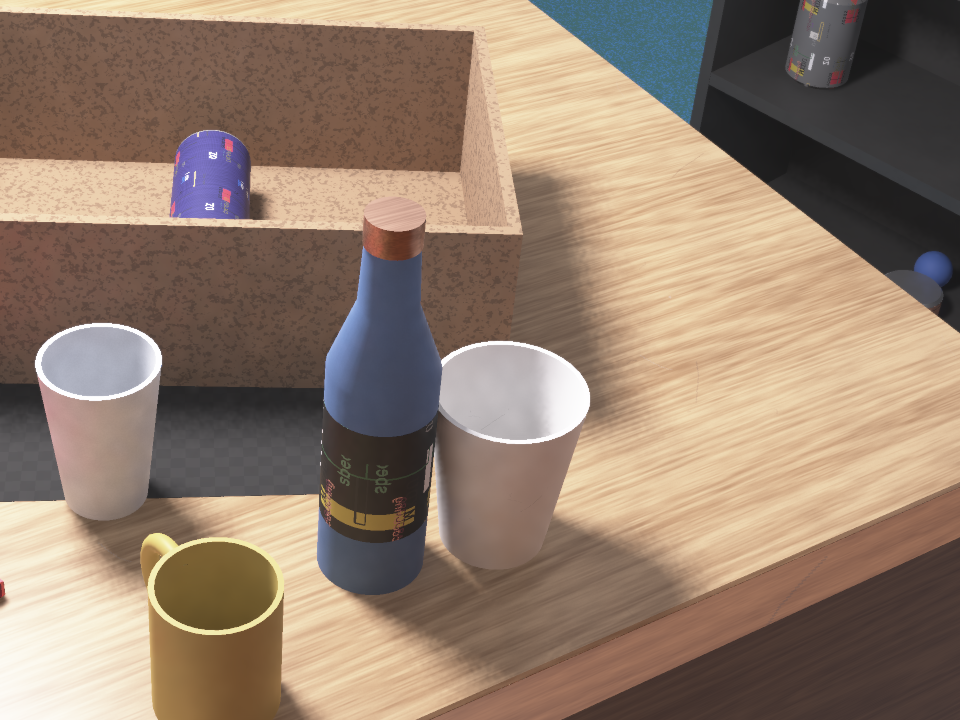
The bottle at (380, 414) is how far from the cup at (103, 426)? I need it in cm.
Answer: It comes to 16.0cm.
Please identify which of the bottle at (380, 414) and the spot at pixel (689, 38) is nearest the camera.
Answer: Closer: the bottle at (380, 414)
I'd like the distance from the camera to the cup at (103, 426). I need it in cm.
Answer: About 92.6cm.
